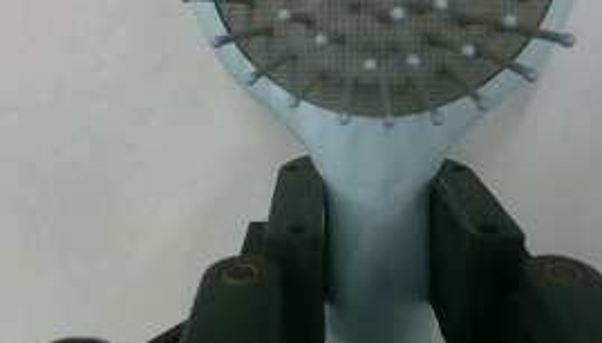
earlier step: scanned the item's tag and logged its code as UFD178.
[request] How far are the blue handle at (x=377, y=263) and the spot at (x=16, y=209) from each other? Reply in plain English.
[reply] approx 10.0 centimeters
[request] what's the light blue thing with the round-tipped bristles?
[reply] it's a hairbrush.
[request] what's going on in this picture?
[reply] a black gripper is closed around the handle of a light blue hairbrush against a plain pale background.
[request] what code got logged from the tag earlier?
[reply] UFD178
